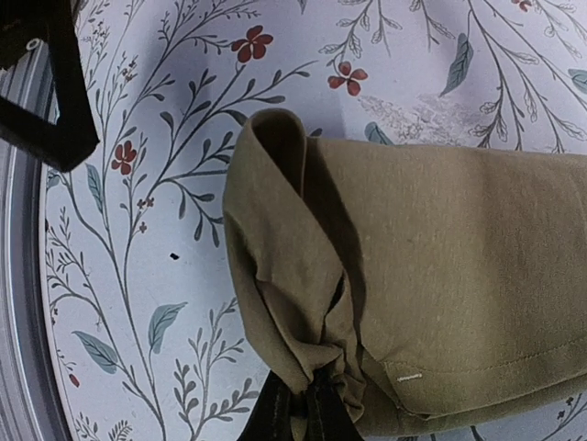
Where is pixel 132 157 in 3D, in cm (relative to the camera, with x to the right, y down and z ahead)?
(-7.3, -2.7, 12.7)

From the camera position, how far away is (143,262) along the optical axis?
0.391ft

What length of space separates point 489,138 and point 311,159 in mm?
67

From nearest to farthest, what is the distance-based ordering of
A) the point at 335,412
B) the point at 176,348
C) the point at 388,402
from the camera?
the point at 335,412
the point at 388,402
the point at 176,348

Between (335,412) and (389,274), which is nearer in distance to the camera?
(335,412)

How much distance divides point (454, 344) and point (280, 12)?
0.148 meters

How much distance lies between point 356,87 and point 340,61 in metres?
0.014

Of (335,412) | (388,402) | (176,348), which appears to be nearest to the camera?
(335,412)

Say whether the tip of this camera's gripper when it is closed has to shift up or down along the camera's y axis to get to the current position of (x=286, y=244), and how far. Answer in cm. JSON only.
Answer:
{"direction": "up", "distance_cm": 4.5}

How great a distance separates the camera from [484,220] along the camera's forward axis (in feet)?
0.278

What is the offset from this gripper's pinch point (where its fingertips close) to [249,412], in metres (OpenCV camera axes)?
(-0.019, 0.022, 0.010)

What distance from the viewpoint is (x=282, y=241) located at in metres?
0.083

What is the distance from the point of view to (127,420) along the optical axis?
0.372 ft

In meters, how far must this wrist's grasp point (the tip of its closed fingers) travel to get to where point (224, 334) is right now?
0.033

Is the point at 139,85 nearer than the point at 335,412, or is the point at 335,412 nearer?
the point at 335,412

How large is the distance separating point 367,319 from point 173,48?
146mm

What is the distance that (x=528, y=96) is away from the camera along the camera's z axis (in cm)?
9.4

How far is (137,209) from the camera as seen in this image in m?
0.123

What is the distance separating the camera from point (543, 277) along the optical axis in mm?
77

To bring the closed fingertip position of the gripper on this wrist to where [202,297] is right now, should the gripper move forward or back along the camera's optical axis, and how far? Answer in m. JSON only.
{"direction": "forward", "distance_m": 0.019}

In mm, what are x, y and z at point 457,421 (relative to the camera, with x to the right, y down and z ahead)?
(56, 69, 81)

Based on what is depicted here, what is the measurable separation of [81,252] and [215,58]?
0.112 metres

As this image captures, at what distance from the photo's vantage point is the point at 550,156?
84 millimetres

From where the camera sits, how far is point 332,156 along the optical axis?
0.324 ft

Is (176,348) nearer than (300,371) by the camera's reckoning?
No

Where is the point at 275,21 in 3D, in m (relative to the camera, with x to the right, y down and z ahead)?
(-0.009, -0.087, 0.120)

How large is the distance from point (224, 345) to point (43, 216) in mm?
129
